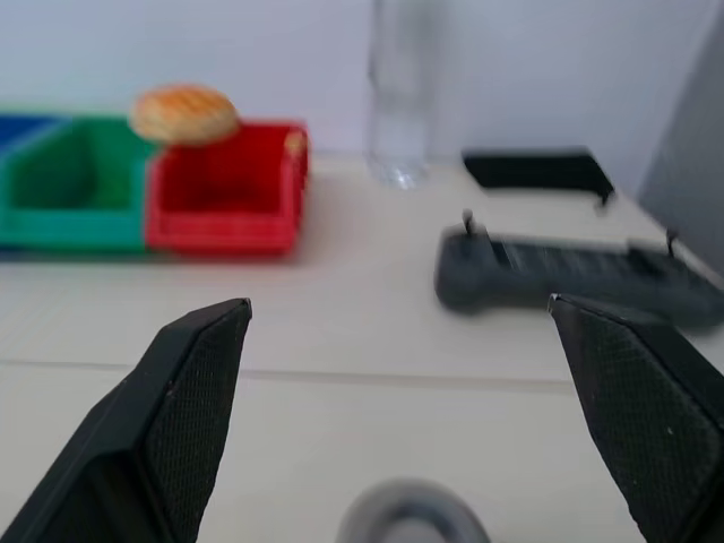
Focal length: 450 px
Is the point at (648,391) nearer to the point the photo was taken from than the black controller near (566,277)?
yes

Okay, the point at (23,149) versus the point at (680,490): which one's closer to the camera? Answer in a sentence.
It looks like the point at (680,490) is nearer.

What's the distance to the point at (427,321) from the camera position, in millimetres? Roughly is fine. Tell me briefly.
348mm.

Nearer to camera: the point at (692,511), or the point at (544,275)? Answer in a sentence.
The point at (692,511) is in front.

